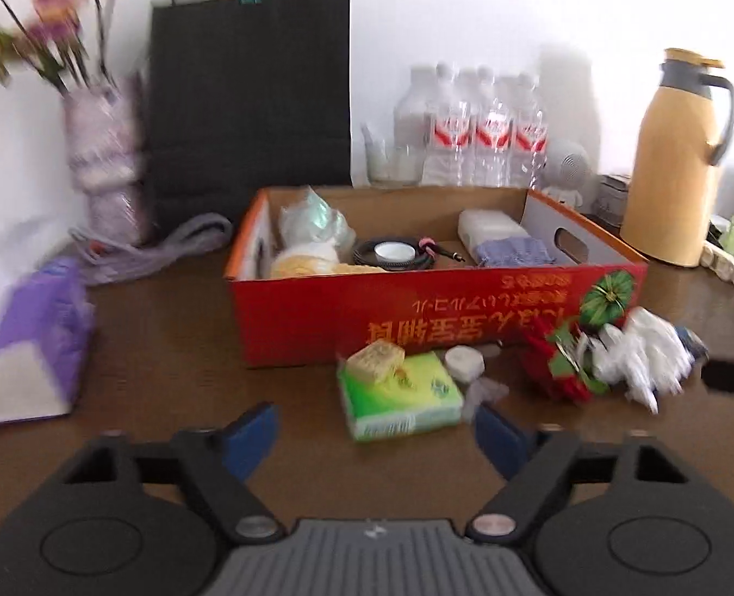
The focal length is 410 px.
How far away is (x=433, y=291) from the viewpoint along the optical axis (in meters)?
0.264

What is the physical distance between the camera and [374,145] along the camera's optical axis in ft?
1.821

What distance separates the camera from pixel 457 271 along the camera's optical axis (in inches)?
10.18

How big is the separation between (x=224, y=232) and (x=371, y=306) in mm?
283

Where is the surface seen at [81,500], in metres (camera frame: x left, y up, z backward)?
(0.054, -0.037, -0.055)

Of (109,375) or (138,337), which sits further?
(138,337)

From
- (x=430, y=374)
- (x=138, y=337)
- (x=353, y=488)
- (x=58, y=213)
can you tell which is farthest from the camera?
(x=58, y=213)

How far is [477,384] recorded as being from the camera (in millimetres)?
259

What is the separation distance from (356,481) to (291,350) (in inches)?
4.20

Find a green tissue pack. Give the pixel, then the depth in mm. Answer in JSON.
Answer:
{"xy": [400, 397], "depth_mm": 230}

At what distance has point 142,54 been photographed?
0.451 meters

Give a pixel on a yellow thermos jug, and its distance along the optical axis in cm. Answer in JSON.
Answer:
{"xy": [673, 161], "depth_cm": 41.1}

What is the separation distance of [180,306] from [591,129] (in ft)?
2.227

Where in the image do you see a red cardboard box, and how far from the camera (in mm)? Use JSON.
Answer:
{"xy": [433, 320], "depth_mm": 277}

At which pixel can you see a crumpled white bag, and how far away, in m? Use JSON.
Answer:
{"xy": [639, 356], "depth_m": 0.237}

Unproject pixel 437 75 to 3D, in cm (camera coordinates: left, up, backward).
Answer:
(-9.8, 31.8, -51.2)

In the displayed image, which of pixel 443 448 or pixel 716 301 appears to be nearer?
pixel 443 448

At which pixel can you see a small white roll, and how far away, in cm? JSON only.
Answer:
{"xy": [464, 361], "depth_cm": 27.4}

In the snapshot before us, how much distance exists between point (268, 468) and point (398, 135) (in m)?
0.505

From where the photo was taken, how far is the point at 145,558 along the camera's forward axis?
4.5 cm

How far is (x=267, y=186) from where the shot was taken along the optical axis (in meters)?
0.475

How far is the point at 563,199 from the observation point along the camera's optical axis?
0.580 metres

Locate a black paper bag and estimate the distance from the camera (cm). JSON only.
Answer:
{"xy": [248, 91], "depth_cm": 42.2}
